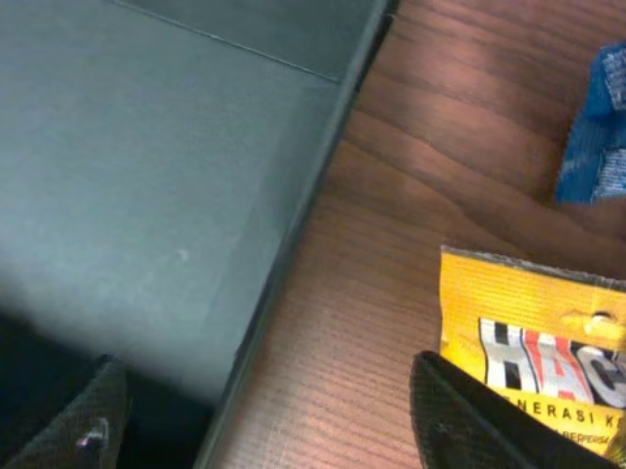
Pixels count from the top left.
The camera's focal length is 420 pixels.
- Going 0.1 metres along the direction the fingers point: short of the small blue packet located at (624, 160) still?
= No.
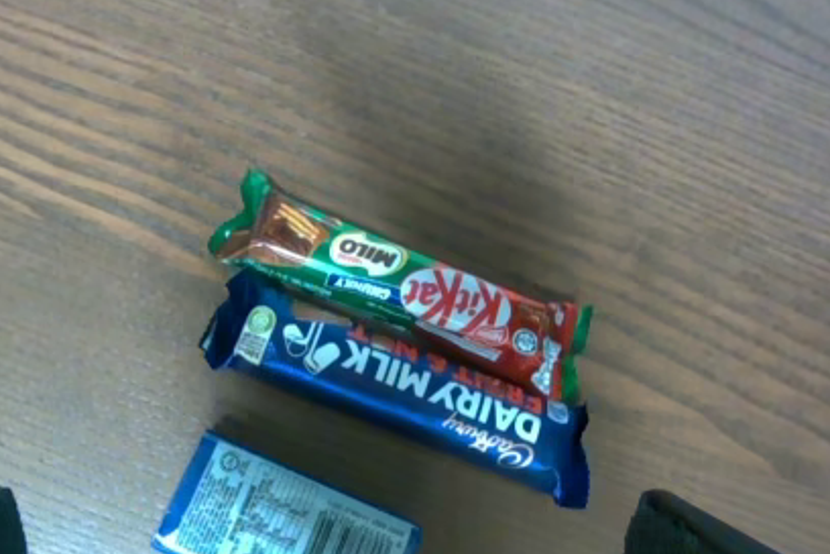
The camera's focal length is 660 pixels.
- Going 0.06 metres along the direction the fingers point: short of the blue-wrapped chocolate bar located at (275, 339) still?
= Yes.
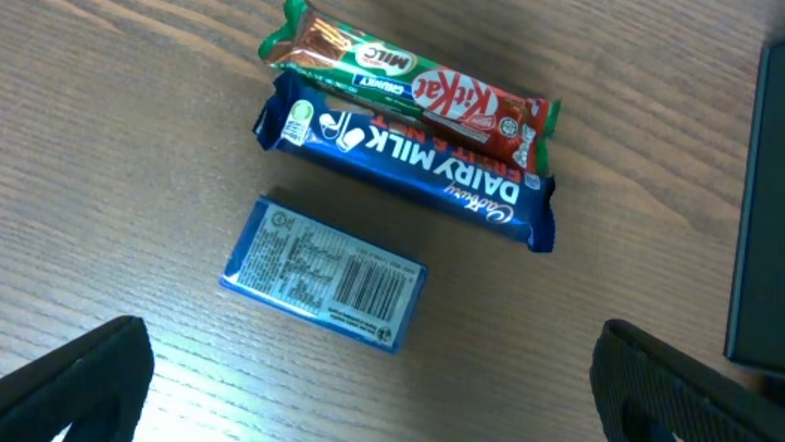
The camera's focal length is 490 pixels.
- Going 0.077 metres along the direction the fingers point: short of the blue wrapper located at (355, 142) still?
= Yes.
